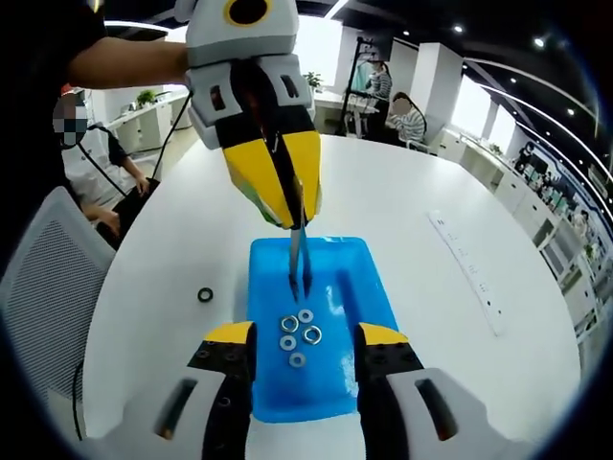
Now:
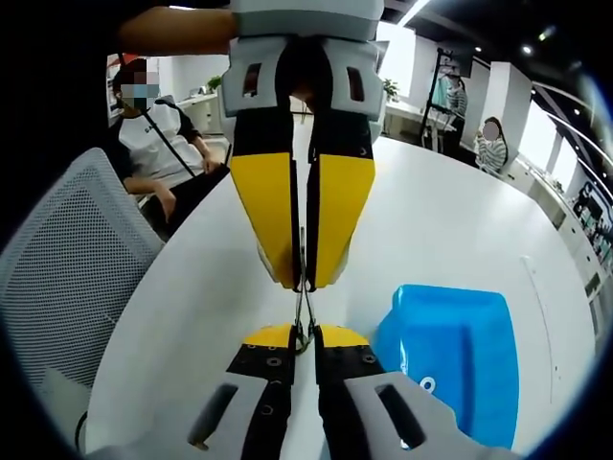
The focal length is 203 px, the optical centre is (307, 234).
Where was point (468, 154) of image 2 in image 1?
[392, 132]
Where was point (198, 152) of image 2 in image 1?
[129, 174]
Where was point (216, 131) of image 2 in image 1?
[150, 147]
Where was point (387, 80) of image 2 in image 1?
[310, 73]
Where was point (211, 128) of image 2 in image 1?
[143, 145]
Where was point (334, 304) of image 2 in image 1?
[226, 268]
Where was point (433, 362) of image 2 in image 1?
[309, 303]
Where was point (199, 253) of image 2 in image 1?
[138, 253]
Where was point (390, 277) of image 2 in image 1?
hidden
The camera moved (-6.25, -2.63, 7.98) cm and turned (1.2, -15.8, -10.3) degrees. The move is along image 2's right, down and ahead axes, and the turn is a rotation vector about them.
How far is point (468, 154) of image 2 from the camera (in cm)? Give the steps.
In image 1: (392, 132)
Lens distortion: too large to triangulate
Depth: about 148.4 cm
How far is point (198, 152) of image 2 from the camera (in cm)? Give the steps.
In image 1: (129, 174)
Lens distortion: too large to triangulate
Depth: about 69.8 cm
